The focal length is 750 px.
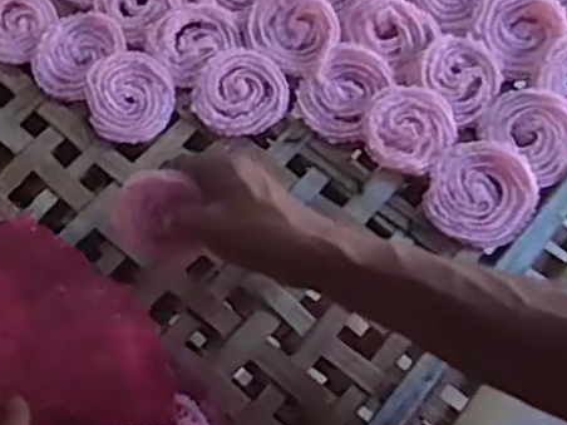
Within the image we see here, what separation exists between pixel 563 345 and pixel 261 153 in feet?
0.863

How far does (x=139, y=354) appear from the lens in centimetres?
54.0

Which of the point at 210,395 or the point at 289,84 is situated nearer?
the point at 210,395

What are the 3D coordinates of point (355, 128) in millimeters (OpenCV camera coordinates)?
(56, -67, 605)

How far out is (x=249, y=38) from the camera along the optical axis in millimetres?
628

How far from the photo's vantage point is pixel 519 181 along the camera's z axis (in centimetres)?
58.9

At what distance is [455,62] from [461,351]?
0.845 feet

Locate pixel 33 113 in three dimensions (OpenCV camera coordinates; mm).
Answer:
(-205, -82, 596)

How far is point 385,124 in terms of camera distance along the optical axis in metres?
0.599

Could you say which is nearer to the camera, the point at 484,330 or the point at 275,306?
the point at 484,330

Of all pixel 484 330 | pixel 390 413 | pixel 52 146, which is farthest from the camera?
pixel 52 146

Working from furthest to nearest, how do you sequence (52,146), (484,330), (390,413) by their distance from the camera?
1. (52,146)
2. (390,413)
3. (484,330)

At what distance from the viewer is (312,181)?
600 mm

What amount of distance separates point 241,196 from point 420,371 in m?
0.186

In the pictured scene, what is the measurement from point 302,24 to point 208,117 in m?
0.115

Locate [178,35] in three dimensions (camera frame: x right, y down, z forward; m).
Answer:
(-0.088, -0.148, 0.620)

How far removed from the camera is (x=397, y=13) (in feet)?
2.098

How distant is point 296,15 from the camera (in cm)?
63.2

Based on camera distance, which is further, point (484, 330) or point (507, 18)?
point (507, 18)

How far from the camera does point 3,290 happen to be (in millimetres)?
550

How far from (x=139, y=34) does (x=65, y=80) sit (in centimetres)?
7.3

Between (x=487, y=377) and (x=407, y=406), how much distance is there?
0.070 m

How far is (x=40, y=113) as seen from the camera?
0.596 metres
